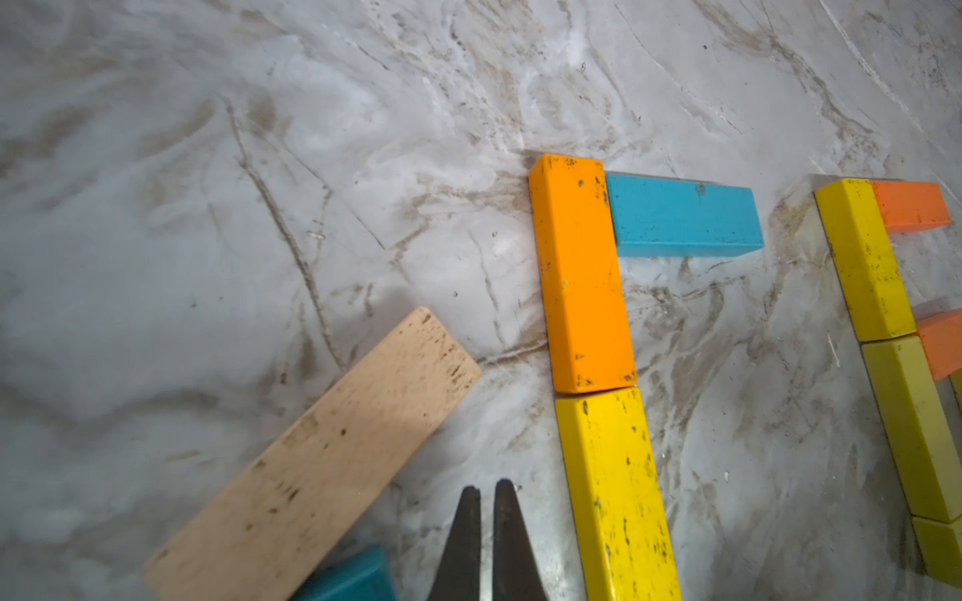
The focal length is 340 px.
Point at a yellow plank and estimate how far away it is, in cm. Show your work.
Pixel: (614, 494)
Endpoints: (572, 508), (660, 492)
Size in the image = √((660 - 572)² + (508 - 492)²) = 89 px
Physical size ≈ 3.2 cm
Depth = focal length · physical size / size in the image = 340 · 3.2 / 89 = 12.2 cm
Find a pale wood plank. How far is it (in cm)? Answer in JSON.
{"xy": [322, 458], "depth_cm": 9.0}
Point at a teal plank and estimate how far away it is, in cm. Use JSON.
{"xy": [682, 216], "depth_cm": 15.0}
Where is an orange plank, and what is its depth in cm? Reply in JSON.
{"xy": [581, 271], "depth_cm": 12.8}
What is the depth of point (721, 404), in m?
0.157
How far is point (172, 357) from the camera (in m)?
0.095
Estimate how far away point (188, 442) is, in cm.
9.3
